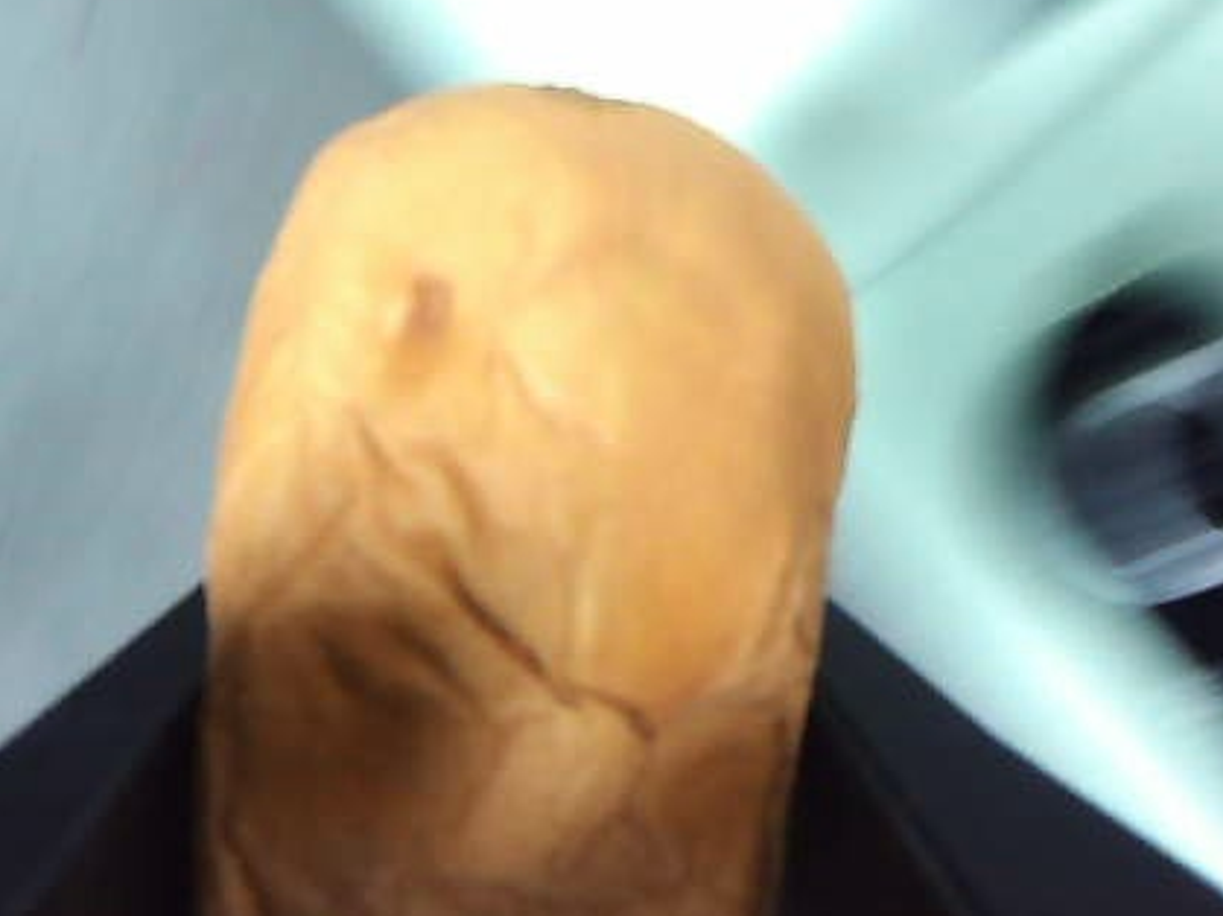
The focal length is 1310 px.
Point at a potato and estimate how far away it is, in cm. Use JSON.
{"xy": [532, 544], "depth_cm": 8.4}
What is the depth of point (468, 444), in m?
0.085
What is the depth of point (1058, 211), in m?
0.207
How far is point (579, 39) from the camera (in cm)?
19.7
